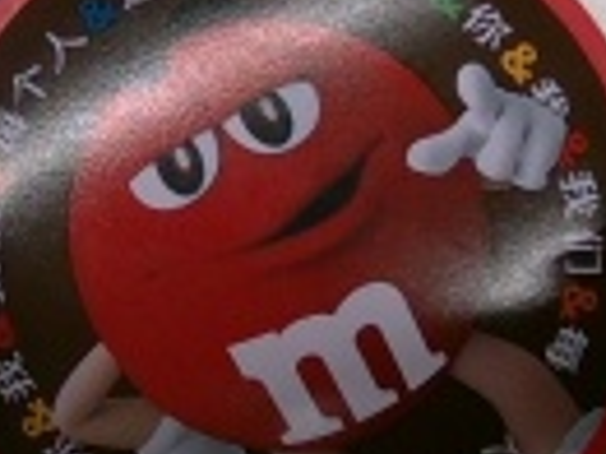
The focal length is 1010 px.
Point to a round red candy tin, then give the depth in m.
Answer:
(289, 243), 0.085 m

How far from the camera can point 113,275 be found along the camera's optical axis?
0.276 feet

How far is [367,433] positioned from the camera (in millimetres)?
87

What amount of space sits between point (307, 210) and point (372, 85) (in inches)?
0.47

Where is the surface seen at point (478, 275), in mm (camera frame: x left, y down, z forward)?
(-15, 4, 87)

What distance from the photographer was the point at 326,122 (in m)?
0.085

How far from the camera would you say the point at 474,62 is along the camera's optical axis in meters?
0.087

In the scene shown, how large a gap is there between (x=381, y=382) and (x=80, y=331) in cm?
2.6

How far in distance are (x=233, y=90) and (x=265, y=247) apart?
0.53 inches

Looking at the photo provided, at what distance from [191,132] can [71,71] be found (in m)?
0.012

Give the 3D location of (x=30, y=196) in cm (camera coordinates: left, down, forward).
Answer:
(2.3, -0.3, 8.4)

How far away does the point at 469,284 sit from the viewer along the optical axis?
8.7 centimetres

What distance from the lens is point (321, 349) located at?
86 mm

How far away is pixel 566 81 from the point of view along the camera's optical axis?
0.088 meters

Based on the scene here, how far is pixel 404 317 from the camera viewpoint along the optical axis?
8.7cm
